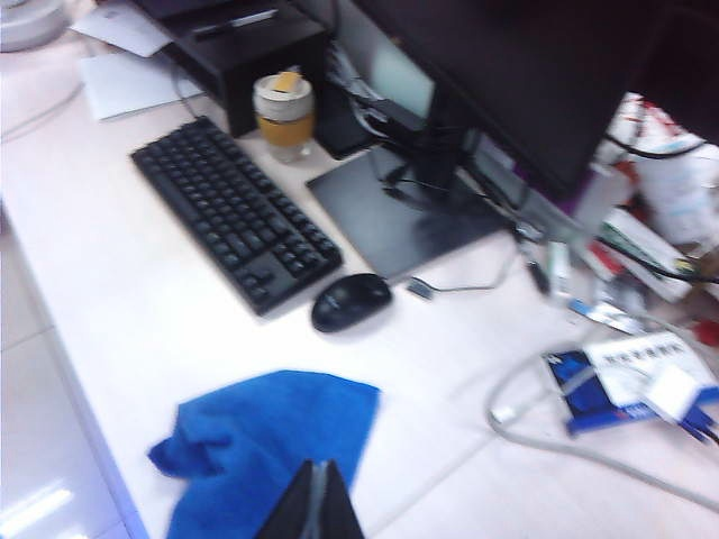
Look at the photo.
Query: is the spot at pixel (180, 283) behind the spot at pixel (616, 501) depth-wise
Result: yes
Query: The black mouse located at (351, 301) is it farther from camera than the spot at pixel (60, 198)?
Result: no
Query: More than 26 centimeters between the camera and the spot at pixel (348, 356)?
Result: yes
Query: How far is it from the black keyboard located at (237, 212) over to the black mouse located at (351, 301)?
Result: 21.3 centimeters
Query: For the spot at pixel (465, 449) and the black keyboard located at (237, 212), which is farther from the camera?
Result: the black keyboard located at (237, 212)
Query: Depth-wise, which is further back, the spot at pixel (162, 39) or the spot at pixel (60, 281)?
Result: the spot at pixel (162, 39)
